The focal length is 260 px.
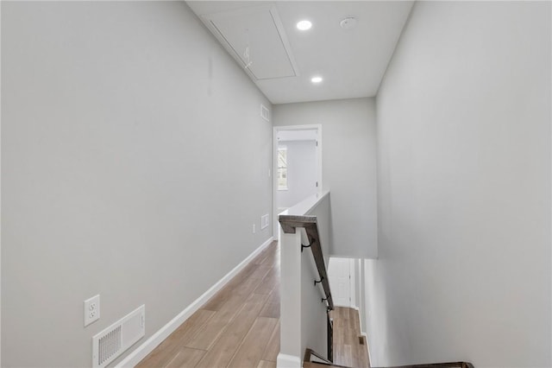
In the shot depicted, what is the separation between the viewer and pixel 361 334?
5910 mm

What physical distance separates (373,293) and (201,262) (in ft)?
11.2

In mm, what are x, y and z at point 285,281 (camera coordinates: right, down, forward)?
(52, 554, 1480)

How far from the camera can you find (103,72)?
135cm

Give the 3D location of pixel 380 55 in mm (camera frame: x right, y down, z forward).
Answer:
(1229, -1502, 3039)

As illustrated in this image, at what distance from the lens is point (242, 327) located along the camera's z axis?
2.00 meters

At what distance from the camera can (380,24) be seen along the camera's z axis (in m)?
2.44

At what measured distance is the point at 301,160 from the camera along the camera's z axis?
30.4 feet

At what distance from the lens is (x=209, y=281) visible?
8.07 ft

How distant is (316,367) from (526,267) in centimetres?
116

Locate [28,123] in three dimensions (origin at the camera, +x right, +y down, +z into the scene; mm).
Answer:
(-993, -244, 1038)

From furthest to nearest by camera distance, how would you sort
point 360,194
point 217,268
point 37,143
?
point 360,194 → point 217,268 → point 37,143

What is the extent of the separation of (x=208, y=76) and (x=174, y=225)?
4.67 ft

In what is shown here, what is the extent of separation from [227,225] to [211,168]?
71cm

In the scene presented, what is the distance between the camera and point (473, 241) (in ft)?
4.07

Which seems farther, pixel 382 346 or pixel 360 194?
pixel 360 194

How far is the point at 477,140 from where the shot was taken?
3.92 ft

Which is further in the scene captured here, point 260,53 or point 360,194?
point 360,194

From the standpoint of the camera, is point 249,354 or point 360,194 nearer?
point 249,354

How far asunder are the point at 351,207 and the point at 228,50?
325cm

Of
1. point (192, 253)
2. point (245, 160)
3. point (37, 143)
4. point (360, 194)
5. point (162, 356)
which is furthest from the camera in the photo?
point (360, 194)

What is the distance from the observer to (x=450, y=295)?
4.96ft

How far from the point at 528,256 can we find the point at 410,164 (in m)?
1.55
